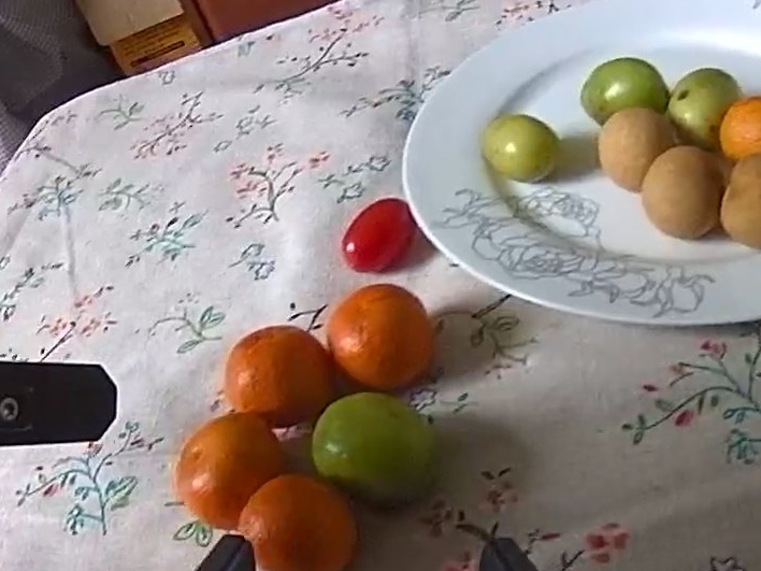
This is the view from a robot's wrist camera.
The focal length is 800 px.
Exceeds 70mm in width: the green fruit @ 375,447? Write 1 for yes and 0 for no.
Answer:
0
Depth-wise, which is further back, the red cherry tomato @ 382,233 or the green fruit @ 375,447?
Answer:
The red cherry tomato.
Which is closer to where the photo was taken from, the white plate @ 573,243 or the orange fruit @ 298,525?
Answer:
The orange fruit.
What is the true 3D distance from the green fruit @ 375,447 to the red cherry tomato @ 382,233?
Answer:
Roughly 98mm.
